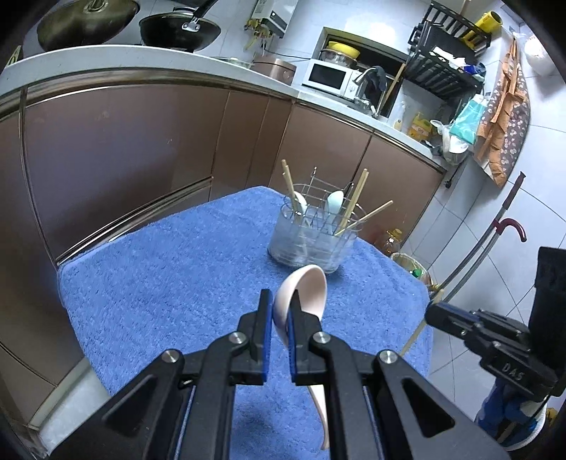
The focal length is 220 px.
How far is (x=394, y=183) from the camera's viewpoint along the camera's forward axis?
3.363ft

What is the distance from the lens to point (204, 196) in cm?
72.4

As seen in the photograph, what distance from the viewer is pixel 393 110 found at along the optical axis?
122.9 cm

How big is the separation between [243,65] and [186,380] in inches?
50.89

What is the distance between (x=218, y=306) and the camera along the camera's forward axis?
0.30m

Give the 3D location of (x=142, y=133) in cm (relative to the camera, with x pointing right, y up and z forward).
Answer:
(-29.5, 22.5, 35.9)

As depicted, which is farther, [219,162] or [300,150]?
[300,150]

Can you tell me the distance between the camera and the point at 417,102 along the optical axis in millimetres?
1121

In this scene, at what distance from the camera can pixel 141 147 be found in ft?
1.24

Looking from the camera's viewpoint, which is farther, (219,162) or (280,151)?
(280,151)

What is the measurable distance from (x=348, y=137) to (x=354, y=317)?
96.6 centimetres

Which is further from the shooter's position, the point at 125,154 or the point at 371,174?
the point at 371,174

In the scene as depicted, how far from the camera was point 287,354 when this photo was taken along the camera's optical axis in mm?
267

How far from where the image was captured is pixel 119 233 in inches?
16.08

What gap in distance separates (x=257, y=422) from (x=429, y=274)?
3.572 ft

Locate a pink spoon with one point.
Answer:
(304, 293)

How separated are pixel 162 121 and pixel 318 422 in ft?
2.04

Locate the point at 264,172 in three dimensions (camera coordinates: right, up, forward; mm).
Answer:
(-89, 367, 1171)
